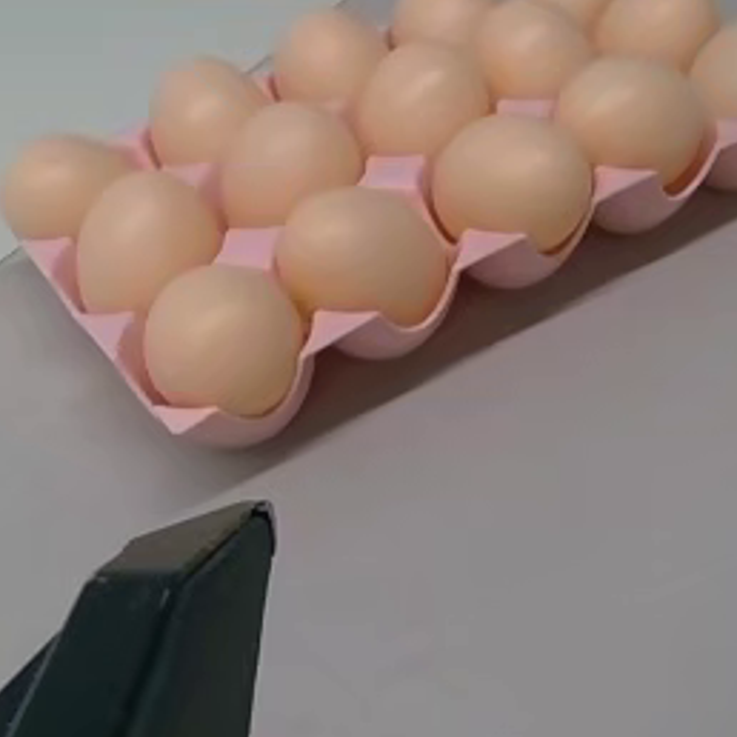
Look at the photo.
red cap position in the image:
not in the image
